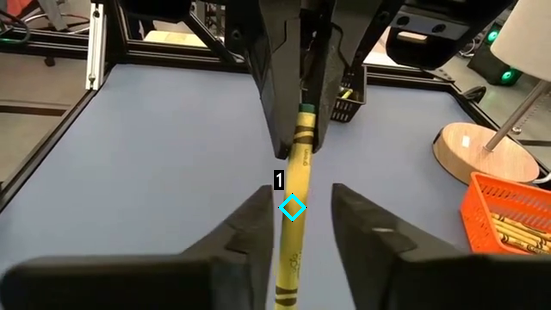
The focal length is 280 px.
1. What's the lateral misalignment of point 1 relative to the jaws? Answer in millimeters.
4 millimeters to the left
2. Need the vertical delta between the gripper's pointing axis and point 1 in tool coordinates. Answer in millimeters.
2 millimeters down
